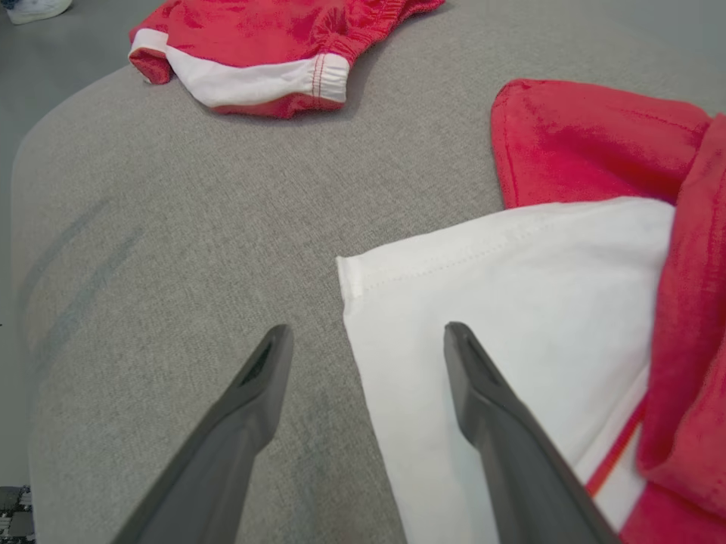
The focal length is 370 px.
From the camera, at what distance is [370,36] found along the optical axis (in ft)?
0.815

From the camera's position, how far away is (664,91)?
0.681 feet

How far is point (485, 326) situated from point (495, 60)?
19.7 cm

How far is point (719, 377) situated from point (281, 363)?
10.6 centimetres

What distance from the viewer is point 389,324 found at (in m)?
0.136

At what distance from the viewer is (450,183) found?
17.8 centimetres

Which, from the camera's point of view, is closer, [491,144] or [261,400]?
[261,400]

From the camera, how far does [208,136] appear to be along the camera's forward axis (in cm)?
23.7

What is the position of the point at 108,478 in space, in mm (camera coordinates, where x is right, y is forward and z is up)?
(-97, 133, -78)

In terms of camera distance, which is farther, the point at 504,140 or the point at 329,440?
the point at 504,140

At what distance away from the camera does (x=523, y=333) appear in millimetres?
120

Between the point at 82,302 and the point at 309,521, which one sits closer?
the point at 309,521

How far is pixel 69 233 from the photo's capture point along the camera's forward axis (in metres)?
0.216

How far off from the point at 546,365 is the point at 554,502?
64 millimetres

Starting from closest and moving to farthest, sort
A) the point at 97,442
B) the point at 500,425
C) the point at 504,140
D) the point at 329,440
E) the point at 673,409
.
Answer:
the point at 500,425 < the point at 673,409 < the point at 329,440 < the point at 97,442 < the point at 504,140

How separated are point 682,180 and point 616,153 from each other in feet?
0.092

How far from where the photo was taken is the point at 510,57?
0.802 ft

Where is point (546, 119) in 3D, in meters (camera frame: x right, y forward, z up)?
(0.085, 0.178, 0.071)

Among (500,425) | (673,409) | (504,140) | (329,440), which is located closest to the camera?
(500,425)

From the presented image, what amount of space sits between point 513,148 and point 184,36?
0.259 meters

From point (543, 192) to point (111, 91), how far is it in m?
0.339

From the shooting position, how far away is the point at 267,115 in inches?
9.01

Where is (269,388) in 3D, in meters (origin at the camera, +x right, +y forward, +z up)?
(-0.021, 0.082, -0.026)
